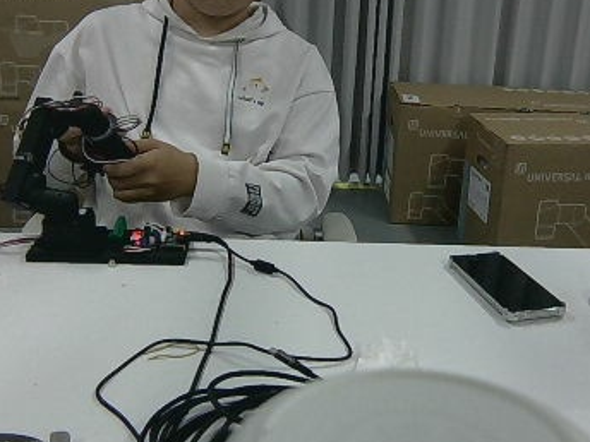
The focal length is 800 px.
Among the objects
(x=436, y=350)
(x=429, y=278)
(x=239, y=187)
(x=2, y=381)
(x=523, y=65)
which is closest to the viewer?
(x=2, y=381)

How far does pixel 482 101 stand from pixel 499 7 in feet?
1.544

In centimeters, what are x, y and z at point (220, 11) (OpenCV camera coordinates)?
(-13.1, -36.9, 138.7)

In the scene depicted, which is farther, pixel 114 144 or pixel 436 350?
pixel 114 144

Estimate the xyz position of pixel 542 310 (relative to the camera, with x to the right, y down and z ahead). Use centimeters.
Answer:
(28.5, 10.4, 91.6)

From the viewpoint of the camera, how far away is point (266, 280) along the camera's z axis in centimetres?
99.2

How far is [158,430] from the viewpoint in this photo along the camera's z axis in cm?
70.3

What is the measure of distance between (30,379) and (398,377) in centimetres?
71.1

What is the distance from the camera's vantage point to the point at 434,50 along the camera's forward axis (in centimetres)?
321.9

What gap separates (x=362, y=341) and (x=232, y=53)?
0.719 metres

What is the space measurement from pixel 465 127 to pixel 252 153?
5.378 ft

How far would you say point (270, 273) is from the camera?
3.303 feet

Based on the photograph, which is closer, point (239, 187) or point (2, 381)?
point (2, 381)

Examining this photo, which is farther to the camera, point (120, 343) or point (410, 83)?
point (410, 83)

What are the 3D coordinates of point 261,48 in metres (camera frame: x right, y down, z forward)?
(-0.061, -0.312, 1.432)

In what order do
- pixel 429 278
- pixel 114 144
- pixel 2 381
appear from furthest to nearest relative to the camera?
pixel 114 144 → pixel 429 278 → pixel 2 381

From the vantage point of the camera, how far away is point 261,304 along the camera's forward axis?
0.938 m

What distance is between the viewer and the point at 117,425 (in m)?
0.727

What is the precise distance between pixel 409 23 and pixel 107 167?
228.1cm

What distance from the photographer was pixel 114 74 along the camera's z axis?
1.407 m

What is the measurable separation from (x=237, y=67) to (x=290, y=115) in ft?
0.419

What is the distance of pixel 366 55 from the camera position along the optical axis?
10.535 feet

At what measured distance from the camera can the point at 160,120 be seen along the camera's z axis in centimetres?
138.9
